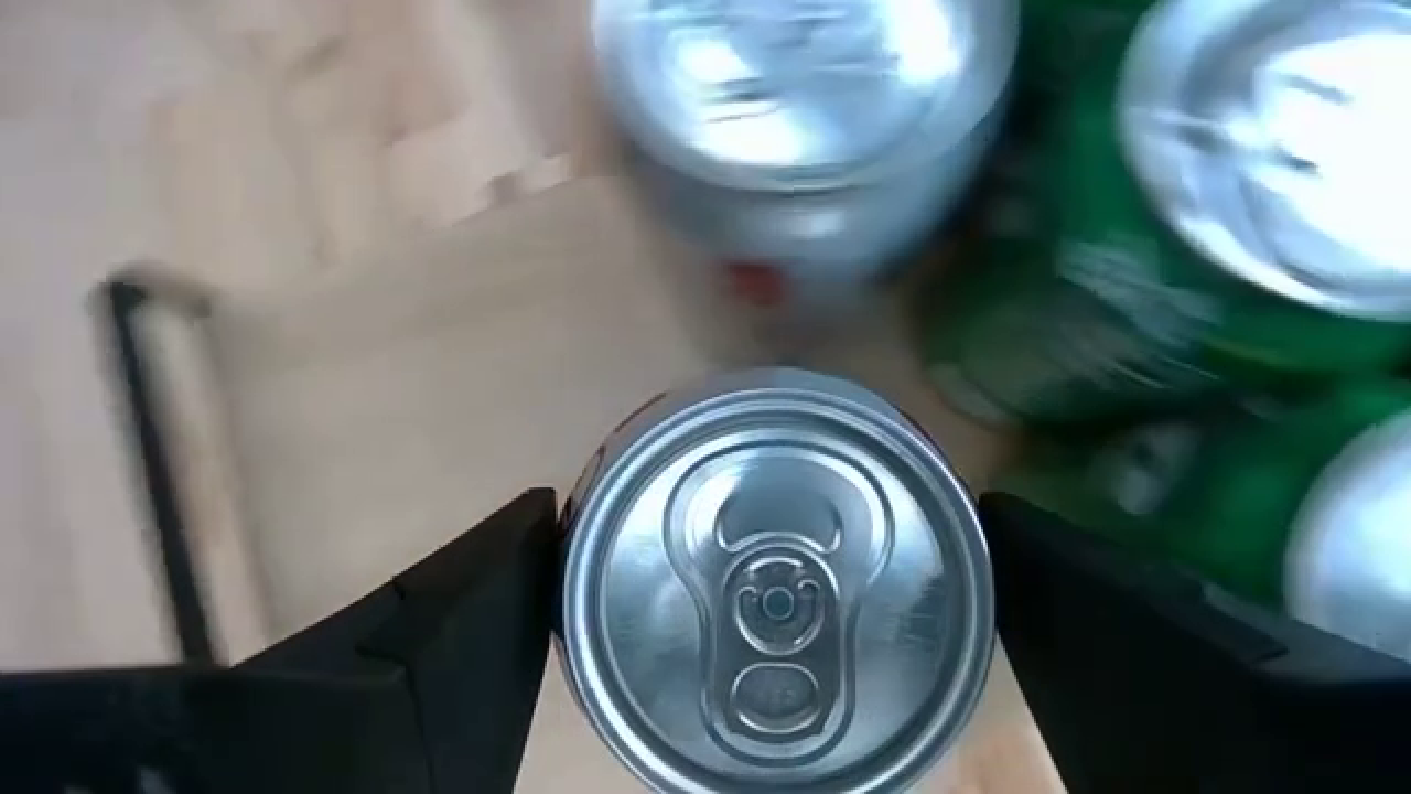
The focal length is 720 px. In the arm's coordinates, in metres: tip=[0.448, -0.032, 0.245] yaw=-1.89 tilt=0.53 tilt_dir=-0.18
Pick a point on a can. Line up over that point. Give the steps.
Can: pixel (770, 578)
Going straight down, the gripper lands at: (788, 518)
Error right in the picture ≈ -0.003 m
Error up in the picture ≈ -0.007 m
Picture right, in the arm's axes = (cos(yaw), sin(yaw)) = (cos(-1.89), sin(-1.89)) = (-0.314, -0.949)
Picture up, in the arm's axes = (-sin(yaw), cos(yaw)) = (0.949, -0.314)
Move = error right * picture right + error up * picture up = -0.003 * (-0.314, -0.949) + (-0.007) * (0.949, -0.314) = (-0.006, 0.005) m
Goal = tip + move = (0.448, -0.032) + (-0.006, 0.005) = (0.442, -0.027) m
Distance to move = sqrt((-0.006)^2 + 0.005^2) = 0.008 m
Lined up before moving (within 0.02 m)? 0.008 < 0.02, so yes
